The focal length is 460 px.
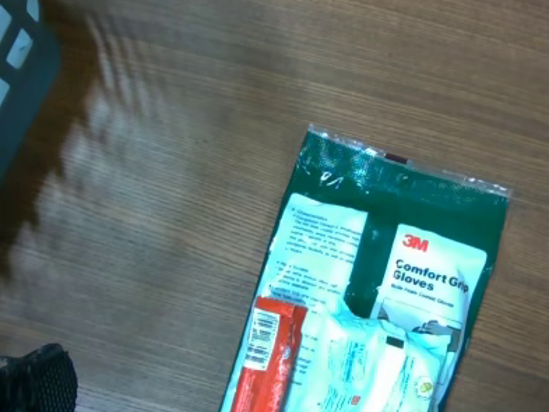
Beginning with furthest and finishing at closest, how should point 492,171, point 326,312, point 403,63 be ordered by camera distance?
point 403,63 > point 492,171 > point 326,312

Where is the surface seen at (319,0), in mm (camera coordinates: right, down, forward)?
(33, -149, 328)

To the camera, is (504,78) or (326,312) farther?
(504,78)

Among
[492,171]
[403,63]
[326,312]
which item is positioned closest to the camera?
[326,312]

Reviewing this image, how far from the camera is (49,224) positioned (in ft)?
1.029

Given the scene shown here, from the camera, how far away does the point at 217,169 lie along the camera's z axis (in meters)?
0.311

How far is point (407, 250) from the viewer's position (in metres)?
0.285

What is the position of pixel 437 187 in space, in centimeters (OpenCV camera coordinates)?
(11.0, -1.2, 29.4)

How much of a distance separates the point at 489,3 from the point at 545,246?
0.593 feet

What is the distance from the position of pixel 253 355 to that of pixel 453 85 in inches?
8.79

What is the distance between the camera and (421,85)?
12.17 inches

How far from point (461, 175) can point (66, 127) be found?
10.63 inches

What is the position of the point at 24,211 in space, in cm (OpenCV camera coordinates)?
(-16.2, 0.4, 31.7)

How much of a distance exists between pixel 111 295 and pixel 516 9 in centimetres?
34.5

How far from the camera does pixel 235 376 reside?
26.8 centimetres

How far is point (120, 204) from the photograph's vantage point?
1.023 ft

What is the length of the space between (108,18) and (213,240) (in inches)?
7.03

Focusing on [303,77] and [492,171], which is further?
[303,77]

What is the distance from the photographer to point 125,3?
34.1cm

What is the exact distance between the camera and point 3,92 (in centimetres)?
28.1

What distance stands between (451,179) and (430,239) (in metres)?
0.045

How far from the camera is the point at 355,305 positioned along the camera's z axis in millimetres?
281

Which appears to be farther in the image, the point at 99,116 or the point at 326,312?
the point at 99,116
